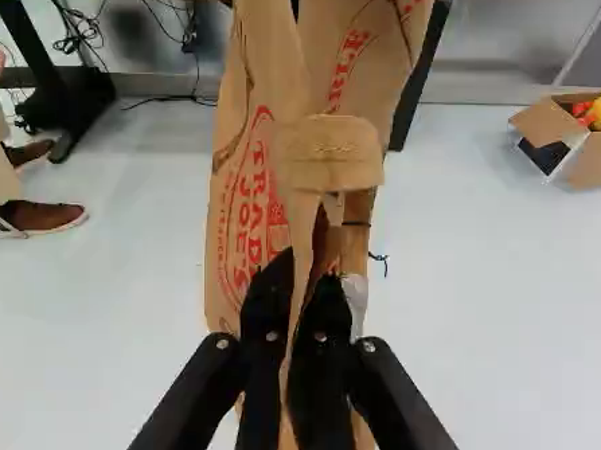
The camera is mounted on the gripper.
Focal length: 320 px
<question>i need the depth for point (473,4)</question>
<answer>1.38 metres or so.</answer>
<question>Determine the distance from point (494,164) to point (473,4).</question>
<answer>Just about 0.72 metres.</answer>
<question>Okay, point (405,276) versus point (507,75): which one's closer to the camera?</question>
<answer>Point (405,276), I think.</answer>
<question>how far away is point (175,139) from the camera in this shot</question>
<answer>It's roughly 1.50 metres from the lens.</answer>
<question>please estimate depth for point (39,24)</question>
<answer>Somewhere near 1.37 metres.</answer>
<question>Estimate depth: point (32,2).</question>
<answer>It's 1.29 metres away.</answer>
